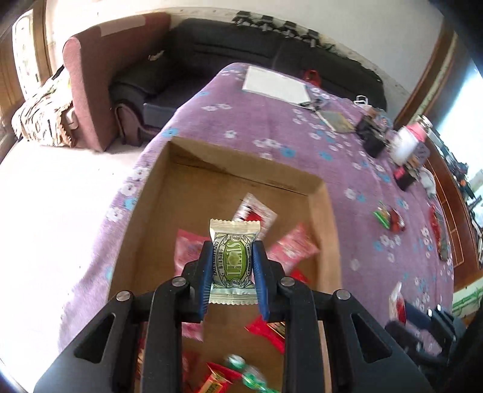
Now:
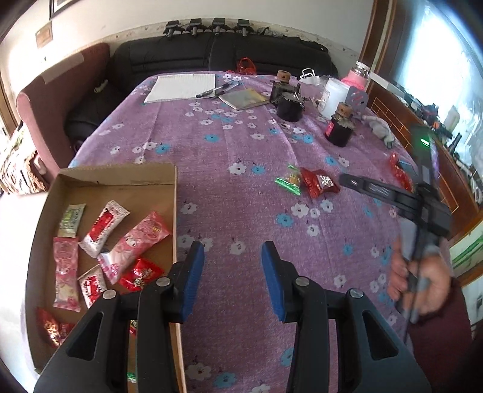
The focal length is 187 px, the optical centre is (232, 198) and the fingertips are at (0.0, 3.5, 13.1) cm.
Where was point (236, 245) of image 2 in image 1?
[354, 261]
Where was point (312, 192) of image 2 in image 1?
[395, 228]
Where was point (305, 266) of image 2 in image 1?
[386, 284]
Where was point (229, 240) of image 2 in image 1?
[350, 257]
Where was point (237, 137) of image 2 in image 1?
[343, 161]
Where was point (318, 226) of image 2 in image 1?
[393, 255]
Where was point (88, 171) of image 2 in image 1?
[216, 152]
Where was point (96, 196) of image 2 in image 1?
[219, 185]
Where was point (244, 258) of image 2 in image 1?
[358, 273]
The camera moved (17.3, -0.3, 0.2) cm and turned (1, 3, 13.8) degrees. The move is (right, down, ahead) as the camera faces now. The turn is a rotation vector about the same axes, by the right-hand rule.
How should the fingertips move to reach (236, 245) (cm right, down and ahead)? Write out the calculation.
Same point in image 1: (354, 261)
Lens distortion: too large to triangulate
Estimated depth ≈ 21.6 cm
Right of the camera = (x − centre x) × depth / focal length = (236 − 232) × 21.6 / 187 = 0.5 cm
Down from the camera = (y − centre y) × depth / focal length = (245 − 198) × 21.6 / 187 = 5.4 cm
Offset = (right, down, depth) − fingertips = (0.5, 5.4, 21.6) − (0.0, 3.5, 13.1) = (0.5, 1.9, 8.5) cm
Would closing now pinch that exact spot? no
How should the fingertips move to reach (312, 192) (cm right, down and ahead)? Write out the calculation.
Same point in image 1: (395, 228)
Lens distortion: too large to triangulate
Estimated depth ≈ 25.2 cm
Right of the camera ≈ 11.6 cm
Down from the camera ≈ -0.8 cm
Offset = (right, down, depth) − fingertips = (11.6, -0.8, 25.2) − (0.0, 3.5, 13.1) = (11.6, -4.3, 12.1) cm
Would closing now pinch that exact spot? no
